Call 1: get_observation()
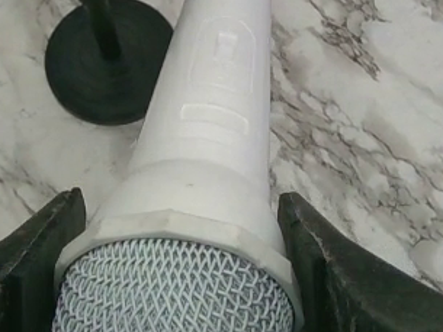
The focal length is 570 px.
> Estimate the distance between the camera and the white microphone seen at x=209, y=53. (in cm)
~15.9 cm
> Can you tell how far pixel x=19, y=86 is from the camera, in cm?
~46.8 cm
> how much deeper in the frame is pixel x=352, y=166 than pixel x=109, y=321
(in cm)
~37.5 cm
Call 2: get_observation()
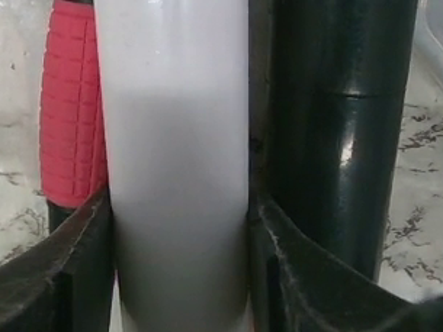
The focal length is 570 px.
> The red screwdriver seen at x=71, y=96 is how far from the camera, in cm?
~13.8 cm
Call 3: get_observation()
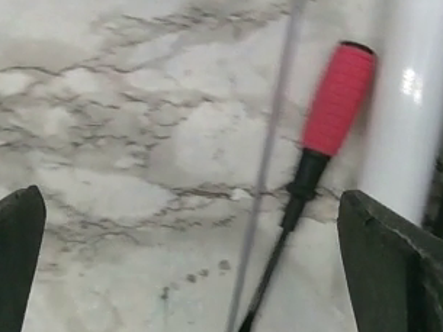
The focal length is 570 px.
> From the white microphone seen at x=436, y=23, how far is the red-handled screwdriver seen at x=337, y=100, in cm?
~5.6 cm
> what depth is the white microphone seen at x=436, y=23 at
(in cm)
~25.0 cm
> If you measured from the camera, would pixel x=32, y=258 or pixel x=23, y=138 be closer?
pixel x=32, y=258
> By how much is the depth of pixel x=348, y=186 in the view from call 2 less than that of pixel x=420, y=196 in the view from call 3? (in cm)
11.6 cm
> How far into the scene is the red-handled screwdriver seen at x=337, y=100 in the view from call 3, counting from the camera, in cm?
~27.2 cm
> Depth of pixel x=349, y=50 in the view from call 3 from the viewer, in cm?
~27.1 cm
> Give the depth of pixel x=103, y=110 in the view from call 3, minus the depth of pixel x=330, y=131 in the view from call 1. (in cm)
-16.4 cm
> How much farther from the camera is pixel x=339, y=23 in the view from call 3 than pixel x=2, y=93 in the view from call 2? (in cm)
13.6 cm
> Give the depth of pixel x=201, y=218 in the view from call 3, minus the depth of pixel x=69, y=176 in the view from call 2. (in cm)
15.5 cm
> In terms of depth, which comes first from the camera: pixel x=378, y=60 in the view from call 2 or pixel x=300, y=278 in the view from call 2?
pixel x=300, y=278 in the view from call 2
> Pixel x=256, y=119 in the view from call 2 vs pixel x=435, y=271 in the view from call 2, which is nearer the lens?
pixel x=256, y=119 in the view from call 2
